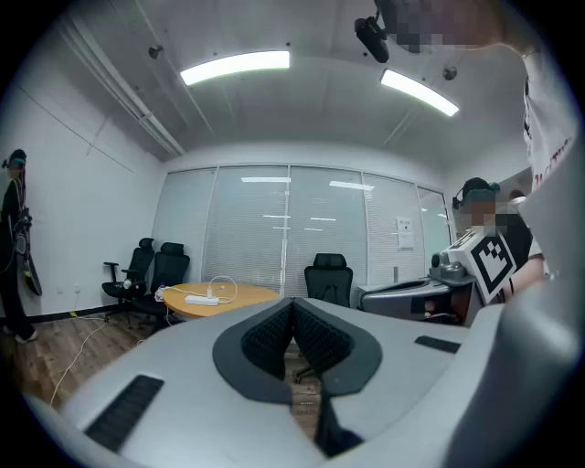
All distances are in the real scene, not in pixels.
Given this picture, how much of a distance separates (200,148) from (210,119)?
0.770m

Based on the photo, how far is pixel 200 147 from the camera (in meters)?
1.905

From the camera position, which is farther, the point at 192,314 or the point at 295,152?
the point at 295,152

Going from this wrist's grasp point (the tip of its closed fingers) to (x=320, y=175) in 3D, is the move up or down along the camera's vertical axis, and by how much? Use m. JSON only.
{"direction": "up", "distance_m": 0.843}

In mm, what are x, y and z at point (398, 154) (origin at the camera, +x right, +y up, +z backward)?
(1901, 1378, -1913)

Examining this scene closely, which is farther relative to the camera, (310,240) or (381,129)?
(381,129)

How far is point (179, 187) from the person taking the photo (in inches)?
70.19

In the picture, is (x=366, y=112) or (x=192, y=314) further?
(x=366, y=112)

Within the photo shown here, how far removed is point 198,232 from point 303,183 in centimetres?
156.5

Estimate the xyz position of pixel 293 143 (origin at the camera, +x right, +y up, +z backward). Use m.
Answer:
(0.033, 1.346, -1.899)

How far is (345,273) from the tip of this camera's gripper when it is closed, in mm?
1420

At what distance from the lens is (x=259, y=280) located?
1.570m

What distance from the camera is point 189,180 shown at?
5.914ft

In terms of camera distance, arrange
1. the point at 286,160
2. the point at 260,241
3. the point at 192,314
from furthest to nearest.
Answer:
the point at 286,160, the point at 260,241, the point at 192,314

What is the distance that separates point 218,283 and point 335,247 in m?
1.441

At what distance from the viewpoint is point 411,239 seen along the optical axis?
1659mm

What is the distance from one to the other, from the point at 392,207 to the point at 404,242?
546 millimetres

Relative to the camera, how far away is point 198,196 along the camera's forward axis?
5.760 feet

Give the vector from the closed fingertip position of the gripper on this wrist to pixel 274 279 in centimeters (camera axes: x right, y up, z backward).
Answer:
(-20.9, -50.9, -146.3)

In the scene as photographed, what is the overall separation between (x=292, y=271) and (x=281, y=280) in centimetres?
16.1

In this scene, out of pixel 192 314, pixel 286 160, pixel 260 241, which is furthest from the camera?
pixel 286 160

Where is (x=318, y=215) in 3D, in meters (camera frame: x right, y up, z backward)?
(0.338, 0.209, -1.707)

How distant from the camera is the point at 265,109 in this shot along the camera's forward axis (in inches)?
78.21

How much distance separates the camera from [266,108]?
6.500ft

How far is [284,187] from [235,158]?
92.7 centimetres

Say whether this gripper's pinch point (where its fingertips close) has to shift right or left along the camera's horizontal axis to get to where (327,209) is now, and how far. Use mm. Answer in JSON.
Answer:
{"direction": "right", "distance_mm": 453}

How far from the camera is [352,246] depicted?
1642 millimetres
